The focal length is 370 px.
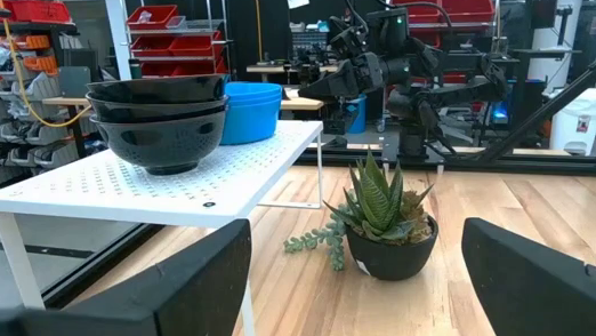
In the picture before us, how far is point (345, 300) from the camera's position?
382 millimetres

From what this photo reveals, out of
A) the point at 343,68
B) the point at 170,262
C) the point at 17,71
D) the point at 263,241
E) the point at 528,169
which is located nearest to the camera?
the point at 170,262

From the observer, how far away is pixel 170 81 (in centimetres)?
29.8

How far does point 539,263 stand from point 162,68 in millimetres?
4855

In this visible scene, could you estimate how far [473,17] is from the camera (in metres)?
3.464

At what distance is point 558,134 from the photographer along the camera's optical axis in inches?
133.52

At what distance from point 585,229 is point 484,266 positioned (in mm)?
542

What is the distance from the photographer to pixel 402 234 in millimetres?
360

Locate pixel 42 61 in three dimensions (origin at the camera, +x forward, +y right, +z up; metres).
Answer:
(2.552, -1.666, 0.699)

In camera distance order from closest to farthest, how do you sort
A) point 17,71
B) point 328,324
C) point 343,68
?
point 328,324 → point 343,68 → point 17,71

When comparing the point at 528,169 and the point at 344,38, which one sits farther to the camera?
the point at 528,169

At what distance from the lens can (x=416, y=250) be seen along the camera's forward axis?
373mm

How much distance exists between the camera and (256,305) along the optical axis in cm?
38.2

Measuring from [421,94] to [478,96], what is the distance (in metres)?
0.170

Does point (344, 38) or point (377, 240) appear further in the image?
point (344, 38)

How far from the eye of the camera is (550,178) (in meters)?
0.672

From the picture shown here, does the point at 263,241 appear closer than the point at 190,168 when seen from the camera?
No

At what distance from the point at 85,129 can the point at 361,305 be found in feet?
10.281

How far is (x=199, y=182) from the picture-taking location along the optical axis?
328mm

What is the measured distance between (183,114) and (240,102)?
13.6 centimetres

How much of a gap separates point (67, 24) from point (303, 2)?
2622 mm

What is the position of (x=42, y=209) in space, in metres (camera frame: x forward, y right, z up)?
(0.309, -0.203, -0.033)

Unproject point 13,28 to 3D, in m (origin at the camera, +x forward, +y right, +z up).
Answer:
(2.491, -1.801, 0.887)
